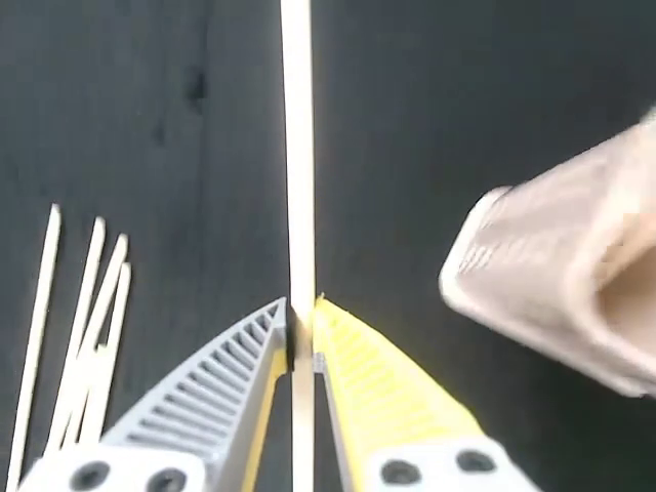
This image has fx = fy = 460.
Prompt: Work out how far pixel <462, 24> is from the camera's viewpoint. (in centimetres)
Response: Pixel <462, 24> sits about 29.2 cm away.

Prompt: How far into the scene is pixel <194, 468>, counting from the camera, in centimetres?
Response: About 7.1 cm from the camera.

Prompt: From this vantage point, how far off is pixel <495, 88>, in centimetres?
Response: It's 29.0 cm away.

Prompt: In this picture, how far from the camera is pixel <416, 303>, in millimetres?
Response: I'd estimate 285 mm.

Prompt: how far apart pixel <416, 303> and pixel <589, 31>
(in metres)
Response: I'd say 0.202 m.

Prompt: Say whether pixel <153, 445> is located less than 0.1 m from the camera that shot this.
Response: yes

